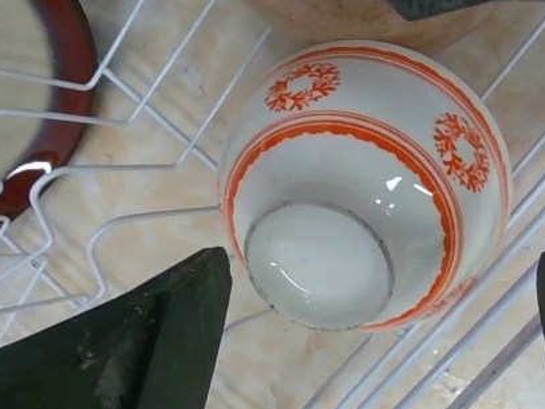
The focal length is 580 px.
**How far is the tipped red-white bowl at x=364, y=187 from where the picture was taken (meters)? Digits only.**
0.169

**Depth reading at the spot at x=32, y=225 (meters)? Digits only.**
0.351

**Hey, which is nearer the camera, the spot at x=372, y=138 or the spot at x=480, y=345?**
spot at x=372, y=138

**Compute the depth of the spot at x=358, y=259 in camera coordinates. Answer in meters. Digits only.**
0.173

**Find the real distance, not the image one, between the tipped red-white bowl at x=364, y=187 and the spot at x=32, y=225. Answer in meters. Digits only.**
0.242

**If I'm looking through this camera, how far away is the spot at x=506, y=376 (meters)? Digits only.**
0.259

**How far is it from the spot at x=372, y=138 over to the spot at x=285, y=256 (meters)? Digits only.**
0.045

